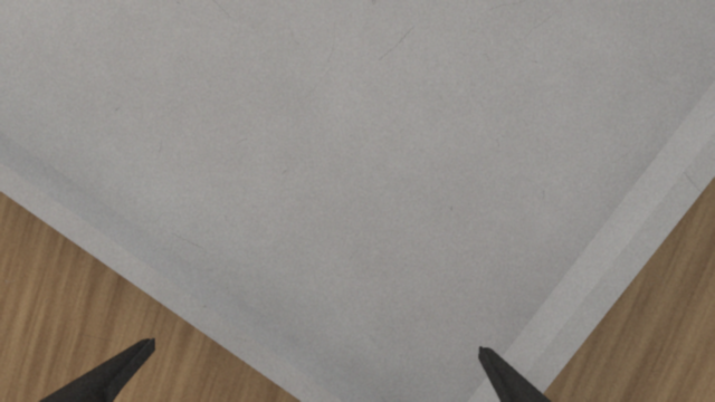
**am i left of the point at (x=368, y=268)
Yes or no?**
yes

**Would moving the gripper 2 inches in its pointing direction leave it still before the point at (x=501, y=60)? Yes or no?**
no

**Need to align with the point at (x=501, y=60): what's my horizontal and vertical correction? In inches, please.**
Move the gripper 2.4 inches right and 3.6 inches up.

**How far away from the fingertips is the point at (x=183, y=376)? In inches, please.**
2.4 inches away.

**What's the forward offset of the point at (x=368, y=268) from the fingertips along the tool axis? In inches, please.**
About 0.7 inches, forward only.

**Do the fingers need to come up or go down in the wrist cam's view to aim at the point at (x=368, y=268)?**
That's a move up.

